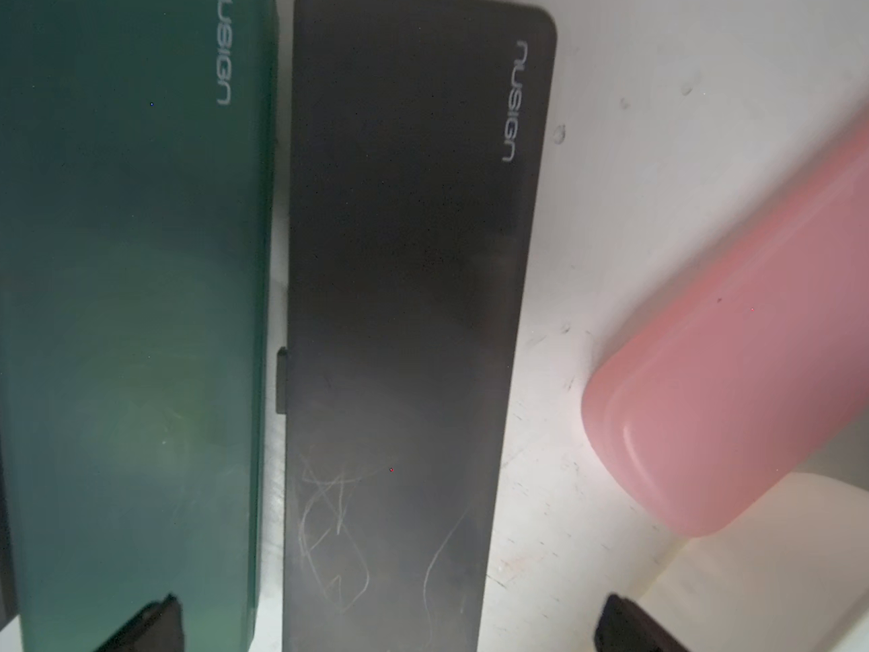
(1) If one arm comes in from the left edge of the photo and another from the right, which arm is nearer to the pink case at pixel [849, 281], left or right?
Solution: right
(2) Within the frame, could more equal-width items be lined up side by side to the left of the pink case at pixel [849, 281] than to its right?
Solution: yes
